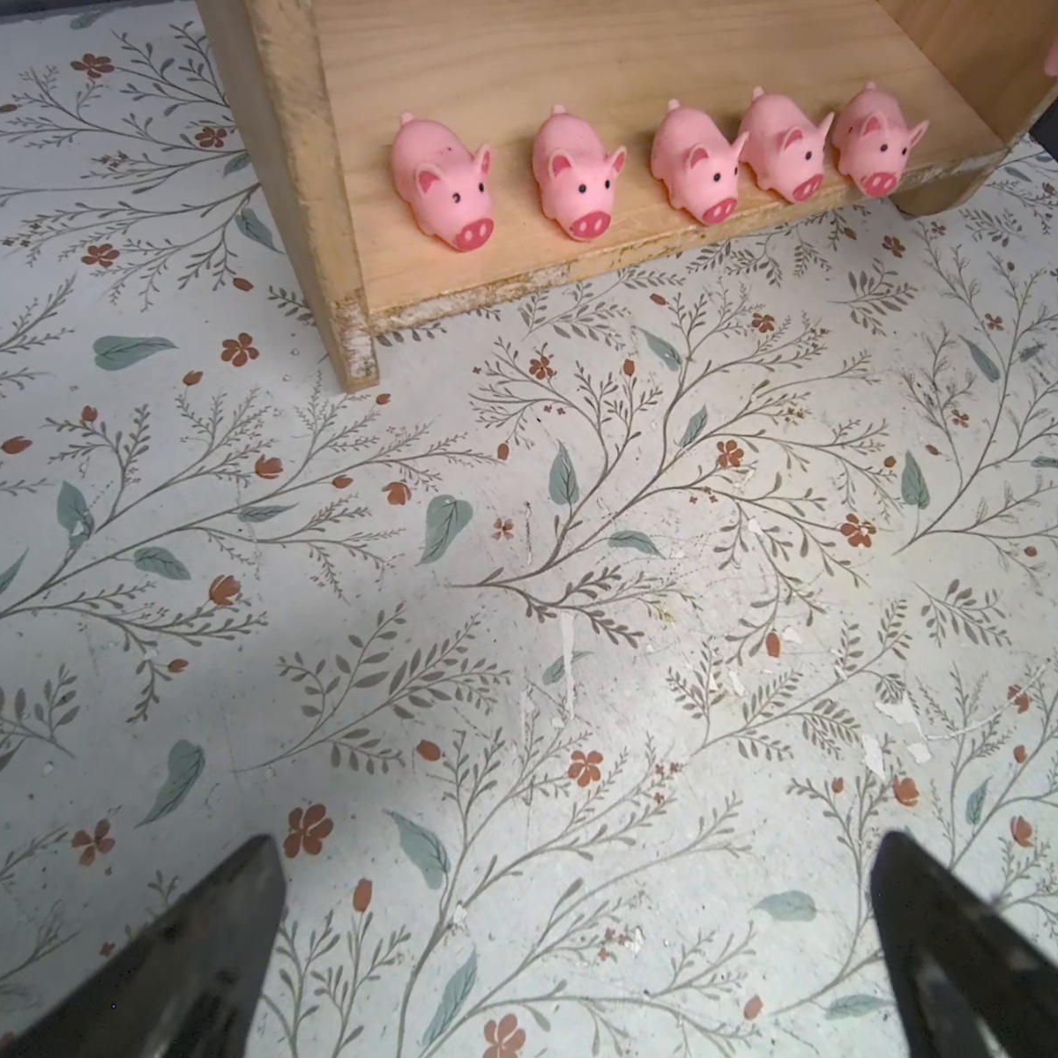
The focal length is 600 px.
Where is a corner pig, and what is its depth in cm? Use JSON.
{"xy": [872, 137], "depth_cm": 28.5}
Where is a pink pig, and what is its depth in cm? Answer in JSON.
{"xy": [437, 174], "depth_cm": 21.8}
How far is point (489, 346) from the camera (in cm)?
30.7
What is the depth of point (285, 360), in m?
0.282
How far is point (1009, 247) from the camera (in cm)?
41.9
